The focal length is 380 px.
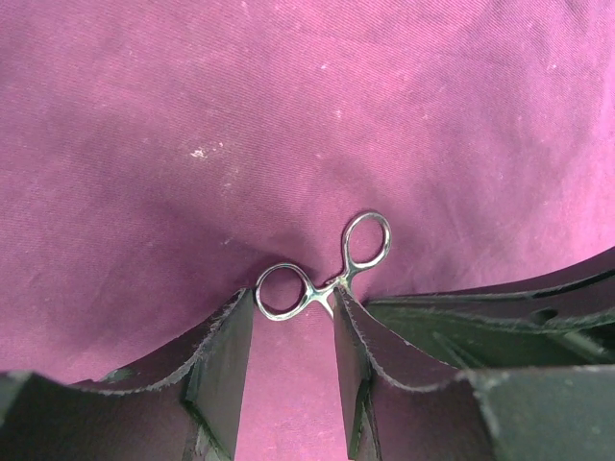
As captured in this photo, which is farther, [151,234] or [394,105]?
[394,105]

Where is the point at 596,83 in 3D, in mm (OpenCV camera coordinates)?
(142, -76, 186)

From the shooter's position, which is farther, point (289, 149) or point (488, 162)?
point (488, 162)

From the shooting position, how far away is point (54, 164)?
10.1 centimetres

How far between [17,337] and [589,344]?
176 mm

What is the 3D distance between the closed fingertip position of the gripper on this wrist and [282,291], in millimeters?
7

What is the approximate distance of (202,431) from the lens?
0.246ft

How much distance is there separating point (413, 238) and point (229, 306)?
9.4 cm

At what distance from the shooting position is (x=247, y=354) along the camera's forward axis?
137mm

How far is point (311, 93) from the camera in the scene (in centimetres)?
12.4

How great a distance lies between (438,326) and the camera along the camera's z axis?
5.97 inches

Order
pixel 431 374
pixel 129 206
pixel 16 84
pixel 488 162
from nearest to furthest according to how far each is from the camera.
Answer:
pixel 431 374 → pixel 16 84 → pixel 129 206 → pixel 488 162

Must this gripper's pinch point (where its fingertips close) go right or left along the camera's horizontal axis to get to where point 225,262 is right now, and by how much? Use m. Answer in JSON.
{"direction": "left", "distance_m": 0.024}

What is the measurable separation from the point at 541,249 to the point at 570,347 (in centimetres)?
13.0

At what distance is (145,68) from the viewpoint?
10.1 cm

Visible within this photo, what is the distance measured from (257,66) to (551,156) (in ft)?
0.540

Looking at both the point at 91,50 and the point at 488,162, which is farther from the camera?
the point at 488,162

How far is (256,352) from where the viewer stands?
162 mm

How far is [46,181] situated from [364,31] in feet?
0.350

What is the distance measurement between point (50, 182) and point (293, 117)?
2.91 inches

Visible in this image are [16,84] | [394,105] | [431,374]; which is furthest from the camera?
[394,105]

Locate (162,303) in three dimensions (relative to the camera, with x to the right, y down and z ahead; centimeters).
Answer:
(-5.3, 2.5, 13.2)

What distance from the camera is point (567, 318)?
0.114 m

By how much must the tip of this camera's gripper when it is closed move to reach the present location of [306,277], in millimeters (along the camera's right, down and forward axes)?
(5, -6, 8)

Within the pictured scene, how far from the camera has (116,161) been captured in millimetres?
107

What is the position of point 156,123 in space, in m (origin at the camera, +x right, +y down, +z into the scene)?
(-0.045, -0.032, 0.107)

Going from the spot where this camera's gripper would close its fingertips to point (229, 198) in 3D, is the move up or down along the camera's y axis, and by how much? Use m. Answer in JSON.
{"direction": "up", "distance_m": 0.036}
